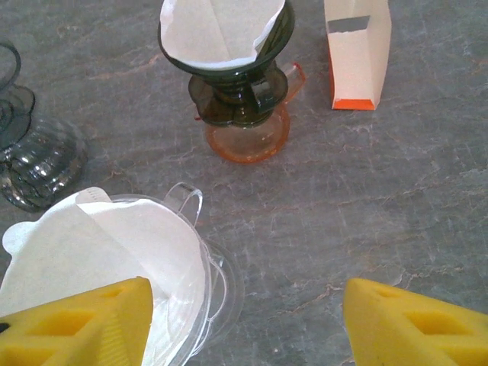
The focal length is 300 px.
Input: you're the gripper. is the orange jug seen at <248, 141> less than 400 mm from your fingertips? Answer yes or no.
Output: yes
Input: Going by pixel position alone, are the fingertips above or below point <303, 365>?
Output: The fingertips appear above point <303, 365> in the photo.
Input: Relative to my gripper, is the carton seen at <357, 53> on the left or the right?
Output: Easy: right.
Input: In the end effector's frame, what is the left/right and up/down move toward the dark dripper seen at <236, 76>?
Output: 8 mm left and 46 mm up should do it.
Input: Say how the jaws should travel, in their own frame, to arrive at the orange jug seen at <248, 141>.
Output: In the end effector's frame, the offset from the fingertips to the orange jug seen at <248, 141> is 1 mm right, 42 mm down and 275 mm forward.
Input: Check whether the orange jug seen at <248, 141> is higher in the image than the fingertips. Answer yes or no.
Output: Yes.
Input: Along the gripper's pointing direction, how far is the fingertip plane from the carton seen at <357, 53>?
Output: The carton seen at <357, 53> is 364 mm ahead.
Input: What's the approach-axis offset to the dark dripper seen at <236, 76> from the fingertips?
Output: Approximately 157 mm.
